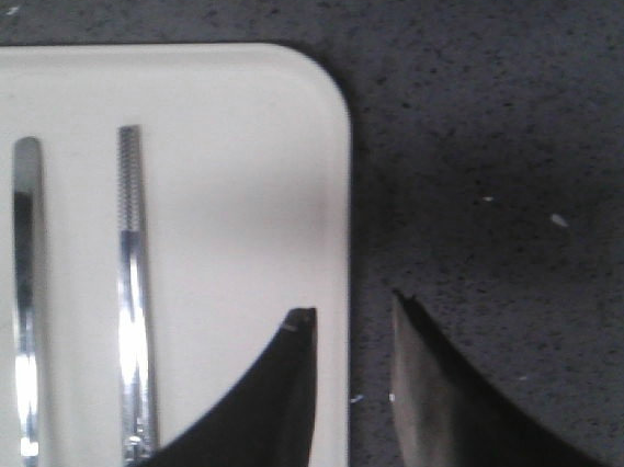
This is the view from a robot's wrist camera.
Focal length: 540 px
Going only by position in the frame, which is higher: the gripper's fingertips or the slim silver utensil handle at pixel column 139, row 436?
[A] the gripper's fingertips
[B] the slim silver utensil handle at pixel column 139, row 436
A
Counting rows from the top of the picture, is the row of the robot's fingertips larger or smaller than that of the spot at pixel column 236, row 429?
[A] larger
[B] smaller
B
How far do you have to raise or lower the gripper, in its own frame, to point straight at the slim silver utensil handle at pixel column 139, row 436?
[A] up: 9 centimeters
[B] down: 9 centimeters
B
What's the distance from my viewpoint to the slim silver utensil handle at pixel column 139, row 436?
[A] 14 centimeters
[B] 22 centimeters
B
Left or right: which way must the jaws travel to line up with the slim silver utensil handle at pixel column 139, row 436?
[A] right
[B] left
B
